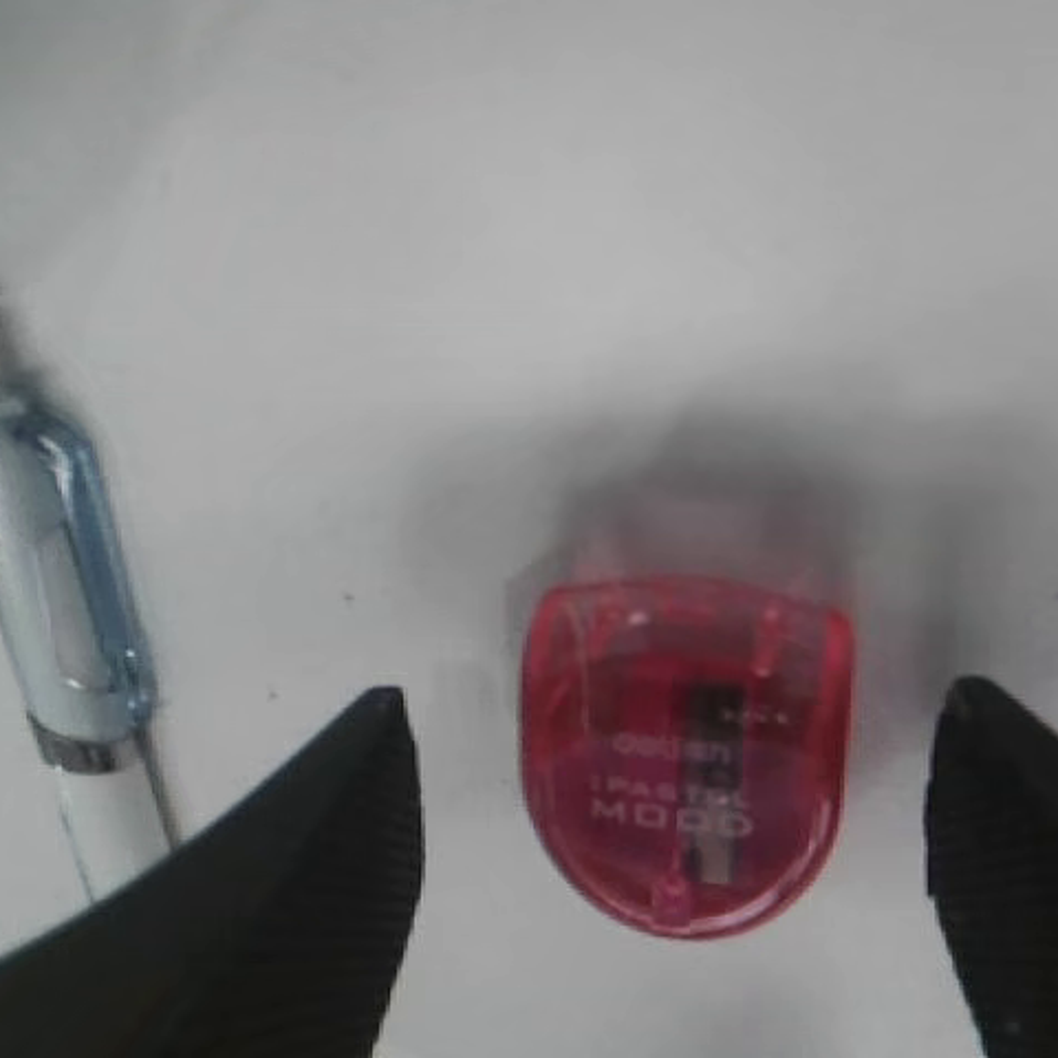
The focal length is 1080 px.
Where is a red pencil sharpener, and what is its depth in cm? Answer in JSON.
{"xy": [684, 699], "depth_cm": 11.8}
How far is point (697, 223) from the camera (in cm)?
11.7
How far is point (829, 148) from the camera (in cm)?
11.1
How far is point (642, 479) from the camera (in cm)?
12.8
